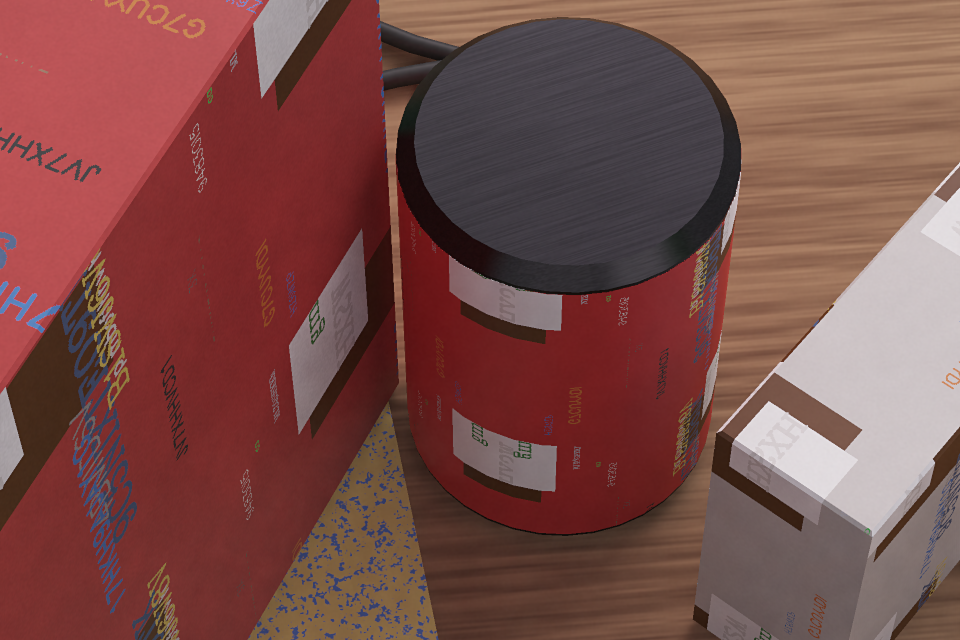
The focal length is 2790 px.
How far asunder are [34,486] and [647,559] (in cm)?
20.9

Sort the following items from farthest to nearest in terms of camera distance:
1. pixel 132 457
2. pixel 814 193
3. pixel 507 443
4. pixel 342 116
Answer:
pixel 814 193, pixel 507 443, pixel 342 116, pixel 132 457

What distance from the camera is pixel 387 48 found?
2.461ft

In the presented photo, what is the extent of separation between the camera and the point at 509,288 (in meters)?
0.580

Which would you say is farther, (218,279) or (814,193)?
(814,193)

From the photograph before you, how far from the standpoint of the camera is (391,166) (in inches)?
28.66

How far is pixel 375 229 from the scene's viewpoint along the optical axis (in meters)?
0.624

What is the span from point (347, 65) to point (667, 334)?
0.309 ft

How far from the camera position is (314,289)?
59.9cm

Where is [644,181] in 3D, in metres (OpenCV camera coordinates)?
(0.035, -0.029, 0.588)

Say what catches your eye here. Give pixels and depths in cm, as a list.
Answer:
- can (564, 270): 57.6 cm

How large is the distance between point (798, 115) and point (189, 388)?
24.4cm

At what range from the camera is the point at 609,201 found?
585 mm

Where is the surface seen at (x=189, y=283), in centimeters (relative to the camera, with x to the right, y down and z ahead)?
(-5.5, -0.7, 52.7)

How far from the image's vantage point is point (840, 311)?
1.968 ft

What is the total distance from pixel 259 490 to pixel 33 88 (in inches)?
5.67

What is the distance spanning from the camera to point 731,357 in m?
0.694

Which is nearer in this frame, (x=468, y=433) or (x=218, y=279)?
(x=218, y=279)
